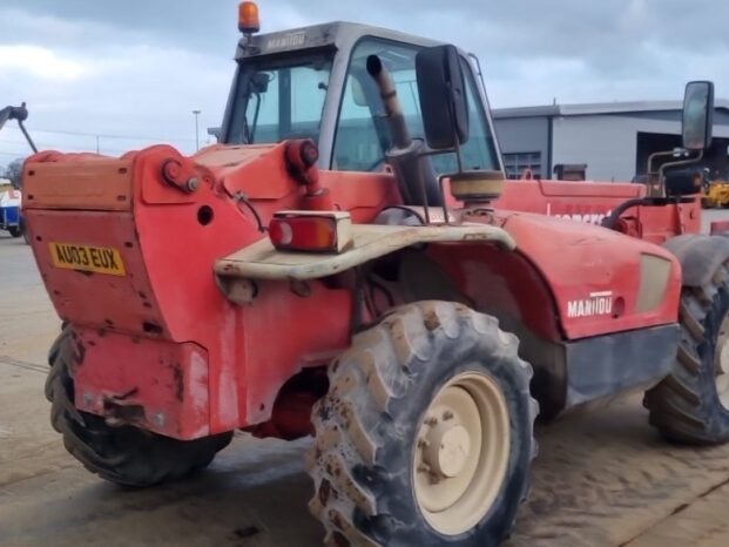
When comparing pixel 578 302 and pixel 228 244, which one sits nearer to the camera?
pixel 228 244

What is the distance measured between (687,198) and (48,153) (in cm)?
430

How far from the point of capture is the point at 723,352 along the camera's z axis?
5.26 metres

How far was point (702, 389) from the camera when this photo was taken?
16.3 ft

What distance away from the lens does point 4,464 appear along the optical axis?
5.08 meters

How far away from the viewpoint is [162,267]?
3.06 metres

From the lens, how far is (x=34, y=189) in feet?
11.2

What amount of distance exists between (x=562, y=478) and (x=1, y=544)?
2.65 metres

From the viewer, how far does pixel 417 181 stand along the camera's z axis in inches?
160

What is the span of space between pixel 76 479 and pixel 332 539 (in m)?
2.07

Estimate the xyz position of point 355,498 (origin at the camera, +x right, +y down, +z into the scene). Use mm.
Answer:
(-31, 749, 3102)

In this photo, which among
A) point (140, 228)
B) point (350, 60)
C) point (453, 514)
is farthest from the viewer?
point (350, 60)

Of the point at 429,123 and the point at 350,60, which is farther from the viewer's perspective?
the point at 350,60

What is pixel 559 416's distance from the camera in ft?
14.0

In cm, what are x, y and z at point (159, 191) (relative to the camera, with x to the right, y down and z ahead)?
(-67, -27, 302)

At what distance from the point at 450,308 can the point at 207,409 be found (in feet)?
3.15

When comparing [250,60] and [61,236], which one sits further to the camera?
[250,60]

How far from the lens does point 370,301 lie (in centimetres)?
389

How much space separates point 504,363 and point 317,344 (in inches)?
28.3

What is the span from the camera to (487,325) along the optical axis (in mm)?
3539

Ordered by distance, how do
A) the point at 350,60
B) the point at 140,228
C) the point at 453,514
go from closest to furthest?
the point at 140,228
the point at 453,514
the point at 350,60

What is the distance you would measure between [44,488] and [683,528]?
9.97ft

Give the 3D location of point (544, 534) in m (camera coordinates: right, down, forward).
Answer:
(0.77, 1.11, 3.97)
